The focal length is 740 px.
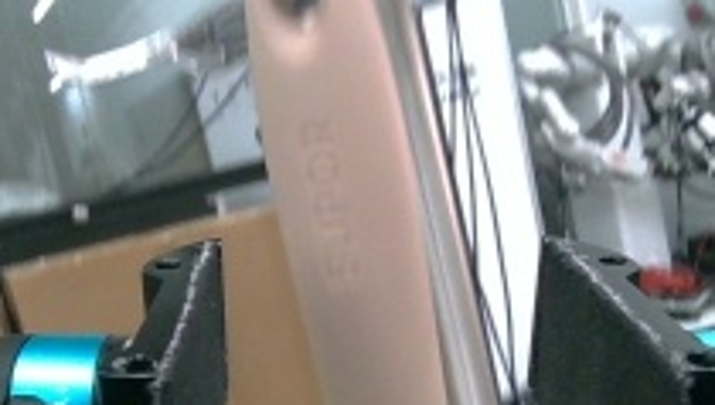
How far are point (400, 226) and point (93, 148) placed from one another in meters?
2.73

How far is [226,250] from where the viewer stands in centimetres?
189.9

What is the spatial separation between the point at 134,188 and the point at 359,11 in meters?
1.01

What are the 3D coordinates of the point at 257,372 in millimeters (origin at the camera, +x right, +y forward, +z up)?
(-266, 1895, -447)

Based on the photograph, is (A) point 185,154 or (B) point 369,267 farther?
(A) point 185,154

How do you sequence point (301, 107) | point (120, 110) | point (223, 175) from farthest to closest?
1. point (120, 110)
2. point (223, 175)
3. point (301, 107)

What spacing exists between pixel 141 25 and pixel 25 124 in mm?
582

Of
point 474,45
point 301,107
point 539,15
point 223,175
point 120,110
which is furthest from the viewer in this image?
point 539,15

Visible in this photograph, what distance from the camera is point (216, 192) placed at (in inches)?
45.95

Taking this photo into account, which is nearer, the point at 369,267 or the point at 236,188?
the point at 369,267

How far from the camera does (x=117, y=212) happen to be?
107.7cm

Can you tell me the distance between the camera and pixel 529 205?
2.50 metres

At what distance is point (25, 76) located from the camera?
2.56 metres

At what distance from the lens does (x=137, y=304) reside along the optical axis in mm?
1801

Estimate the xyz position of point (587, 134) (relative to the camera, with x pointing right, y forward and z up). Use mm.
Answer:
(819, 2760, 238)

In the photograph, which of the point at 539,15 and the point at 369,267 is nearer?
the point at 369,267

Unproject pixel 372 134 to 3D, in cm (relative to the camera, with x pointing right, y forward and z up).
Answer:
(0.3, 14.6, 1.3)

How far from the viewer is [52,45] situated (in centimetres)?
262.4

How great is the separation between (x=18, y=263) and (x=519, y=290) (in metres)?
1.55

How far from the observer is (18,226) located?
3.317 feet

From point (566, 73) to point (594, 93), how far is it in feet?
0.42

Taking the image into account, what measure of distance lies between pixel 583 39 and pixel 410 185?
2.90 m

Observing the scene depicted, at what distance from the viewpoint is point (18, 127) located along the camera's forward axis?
2.54 m
